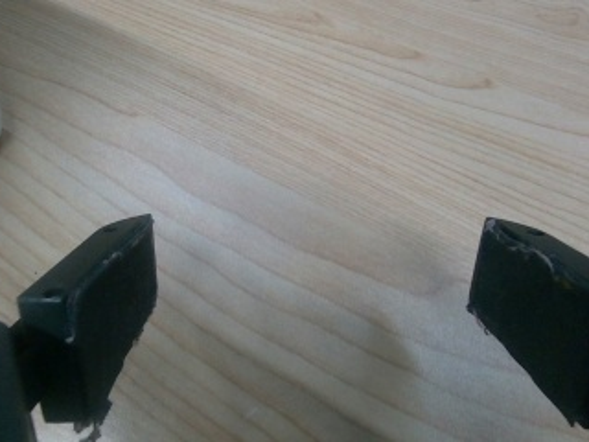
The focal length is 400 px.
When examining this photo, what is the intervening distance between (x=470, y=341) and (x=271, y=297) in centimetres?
6.2

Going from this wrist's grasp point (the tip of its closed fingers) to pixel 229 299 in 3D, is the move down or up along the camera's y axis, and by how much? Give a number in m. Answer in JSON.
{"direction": "down", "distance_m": 0.018}

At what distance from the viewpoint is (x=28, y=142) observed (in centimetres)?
14.6

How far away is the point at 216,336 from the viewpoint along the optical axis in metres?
0.12

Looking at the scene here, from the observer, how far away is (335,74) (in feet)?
0.57

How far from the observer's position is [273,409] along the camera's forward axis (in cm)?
11.0

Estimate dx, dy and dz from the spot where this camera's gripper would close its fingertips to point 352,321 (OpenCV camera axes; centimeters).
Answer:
(1.5, 2.4, 1.1)

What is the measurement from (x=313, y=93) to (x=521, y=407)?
13.2 cm

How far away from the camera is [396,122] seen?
0.540 ft

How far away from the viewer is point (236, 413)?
10.9 cm

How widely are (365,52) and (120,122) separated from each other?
0.11 metres

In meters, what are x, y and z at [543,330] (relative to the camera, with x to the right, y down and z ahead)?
(0.047, 0.020, 0.077)

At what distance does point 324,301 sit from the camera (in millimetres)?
126

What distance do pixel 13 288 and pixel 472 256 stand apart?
0.488 ft

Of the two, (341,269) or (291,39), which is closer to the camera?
(341,269)

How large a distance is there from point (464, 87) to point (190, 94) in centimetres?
11.8

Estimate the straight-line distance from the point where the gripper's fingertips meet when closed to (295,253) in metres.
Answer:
0.02

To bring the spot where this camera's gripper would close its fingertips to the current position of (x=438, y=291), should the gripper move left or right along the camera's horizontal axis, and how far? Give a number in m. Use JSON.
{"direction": "right", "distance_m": 0.043}

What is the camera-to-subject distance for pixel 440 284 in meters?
0.13

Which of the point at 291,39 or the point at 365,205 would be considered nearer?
the point at 365,205

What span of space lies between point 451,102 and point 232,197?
10.3 centimetres

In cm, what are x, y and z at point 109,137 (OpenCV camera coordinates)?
(-7.1, -3.2, 15.0)

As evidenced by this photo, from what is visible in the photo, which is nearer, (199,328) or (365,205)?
(199,328)

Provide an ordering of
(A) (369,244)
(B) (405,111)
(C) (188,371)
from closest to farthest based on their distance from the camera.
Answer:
(C) (188,371)
(A) (369,244)
(B) (405,111)

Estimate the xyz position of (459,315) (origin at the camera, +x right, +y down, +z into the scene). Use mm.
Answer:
(51, 30, 128)

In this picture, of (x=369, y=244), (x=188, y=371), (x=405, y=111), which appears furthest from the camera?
(x=405, y=111)

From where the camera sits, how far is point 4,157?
0.465 ft
